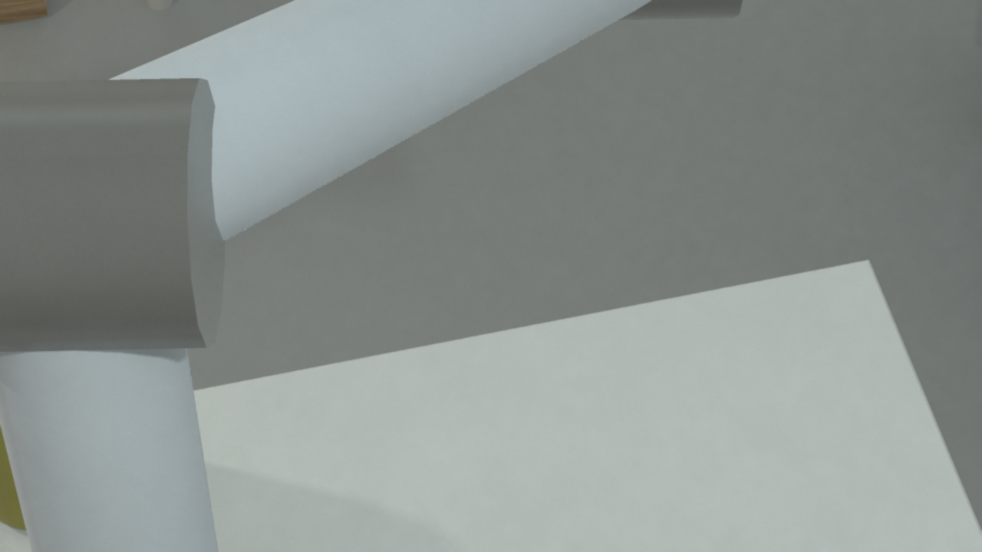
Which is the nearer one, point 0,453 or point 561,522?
point 0,453

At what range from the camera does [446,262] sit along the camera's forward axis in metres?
2.145

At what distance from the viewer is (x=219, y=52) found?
544mm

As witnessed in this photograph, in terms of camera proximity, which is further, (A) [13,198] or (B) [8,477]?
(B) [8,477]

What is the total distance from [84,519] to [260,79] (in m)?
0.126

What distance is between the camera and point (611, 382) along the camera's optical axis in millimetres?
1162

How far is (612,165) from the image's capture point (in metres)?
2.219

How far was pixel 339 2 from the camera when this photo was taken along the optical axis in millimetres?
589

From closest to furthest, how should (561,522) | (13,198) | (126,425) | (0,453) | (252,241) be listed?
(13,198), (126,425), (0,453), (561,522), (252,241)

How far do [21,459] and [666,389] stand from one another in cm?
66.2

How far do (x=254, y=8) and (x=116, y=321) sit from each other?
6.274 ft

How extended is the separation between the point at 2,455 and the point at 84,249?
0.594m

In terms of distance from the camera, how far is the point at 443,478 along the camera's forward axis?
1.126 metres

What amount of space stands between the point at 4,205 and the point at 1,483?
62.1cm

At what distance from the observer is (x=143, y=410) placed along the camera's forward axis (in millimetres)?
524

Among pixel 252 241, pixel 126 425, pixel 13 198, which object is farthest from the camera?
pixel 252 241

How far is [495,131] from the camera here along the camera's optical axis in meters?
2.249

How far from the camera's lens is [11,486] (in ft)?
3.493

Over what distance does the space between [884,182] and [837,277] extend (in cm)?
102.8

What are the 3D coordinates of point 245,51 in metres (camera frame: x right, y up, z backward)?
(-0.066, 0.060, -0.548)

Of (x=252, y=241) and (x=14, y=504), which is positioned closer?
(x=14, y=504)

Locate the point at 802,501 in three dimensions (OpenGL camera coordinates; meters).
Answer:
(0.171, -0.123, -1.115)

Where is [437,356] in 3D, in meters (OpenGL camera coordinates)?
(-0.031, -0.047, -1.173)
